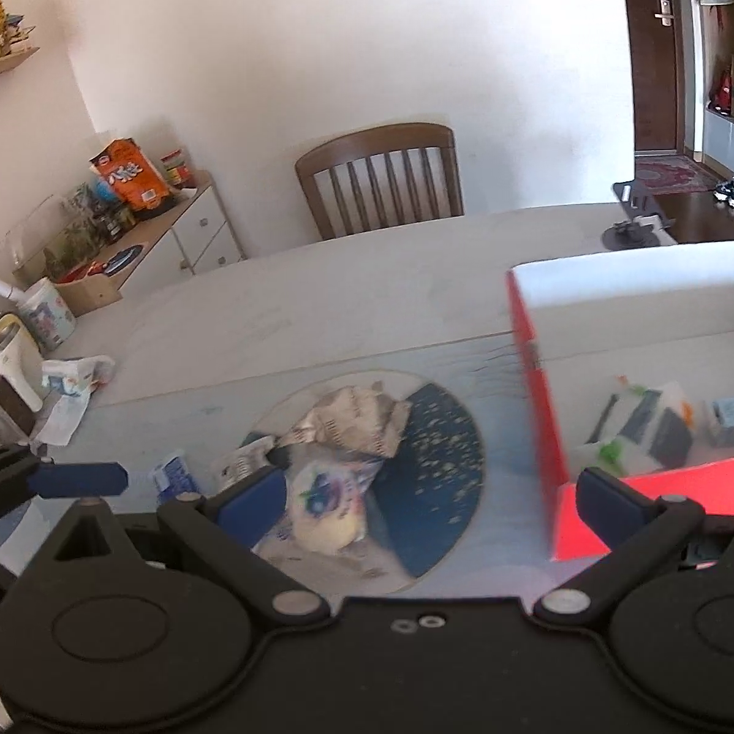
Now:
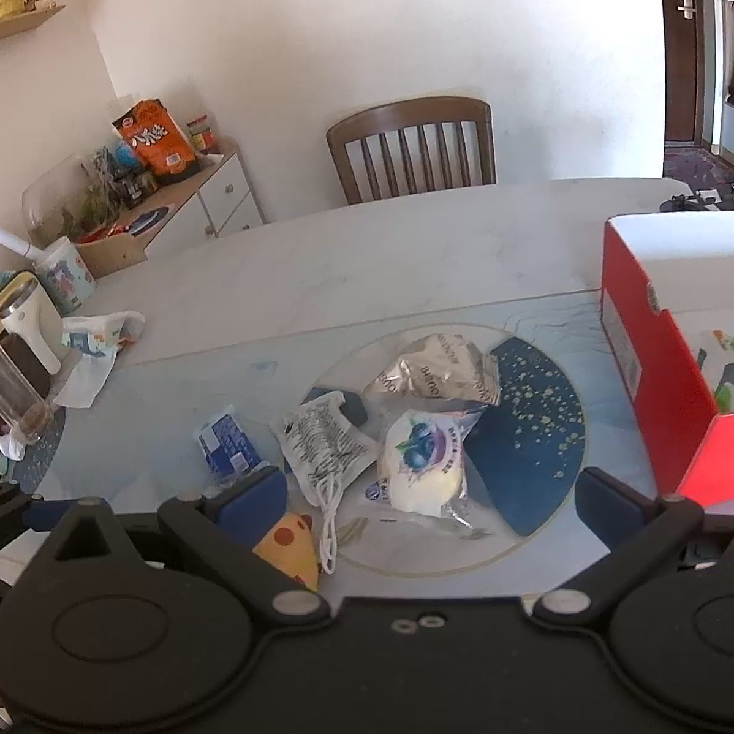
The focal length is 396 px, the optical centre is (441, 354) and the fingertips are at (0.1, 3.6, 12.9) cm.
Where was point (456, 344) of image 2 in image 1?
[365, 396]
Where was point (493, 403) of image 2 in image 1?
[387, 455]
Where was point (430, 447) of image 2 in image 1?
[329, 496]
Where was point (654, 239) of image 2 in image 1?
[556, 284]
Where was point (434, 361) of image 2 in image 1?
[339, 415]
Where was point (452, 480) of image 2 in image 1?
[348, 525]
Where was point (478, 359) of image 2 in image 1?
[387, 409]
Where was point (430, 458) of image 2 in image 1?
[327, 506]
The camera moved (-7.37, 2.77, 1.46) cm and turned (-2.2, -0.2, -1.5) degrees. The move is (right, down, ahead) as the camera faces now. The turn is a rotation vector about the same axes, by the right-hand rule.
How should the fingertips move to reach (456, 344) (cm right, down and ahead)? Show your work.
Same point in image 1: (365, 396)
Lens distortion: small
Without the rotation = (365, 396) rotated by (2.2, 0.2, 1.5) degrees = (366, 379)
Disparity in x = 366 - 456 = -90 px
Pixels from centre = 366 - 441 = -75 px
Depth = (focal length * move right - pixels from centre * move ahead) / disparity = (396 * (-7.37) - (-75) * 1.46) / (-90) = (-2918.52 - (-109.5)) / (-90) = -2809.02 / (-90) = 31.2 cm
Right of the camera = (x - centre x) * depth / focal length = (456 - 441) * 31.2 / 396 = 1.2 cm
Down from the camera = (y - centre y) * depth / focal length = (344 - 354) * 31.2 / 396 = -0.8 cm
Offset = (right, down, depth) - fingertips = (1.2, -0.8, 31.2) - (0.1, 3.6, 12.9) = (1.1, -4.4, 18.3) cm
Between the fingers? no
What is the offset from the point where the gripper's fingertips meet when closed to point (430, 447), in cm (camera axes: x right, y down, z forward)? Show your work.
Same point in image 1: (329, 496)
Lens distortion: too large to triangulate
Depth by eye ~ 26.2 cm
Right of the camera = (x - centre x) * depth / focal length = (430 - 441) * 26.2 / 396 = -0.7 cm
Down from the camera = (y - centre y) * depth / focal length = (447 - 354) * 26.2 / 396 = 6.2 cm
Offset = (right, down, depth) - fingertips = (-0.7, 6.2, 26.2) - (0.1, 3.6, 12.9) = (-0.8, 2.6, 13.3) cm
Between the fingers? no
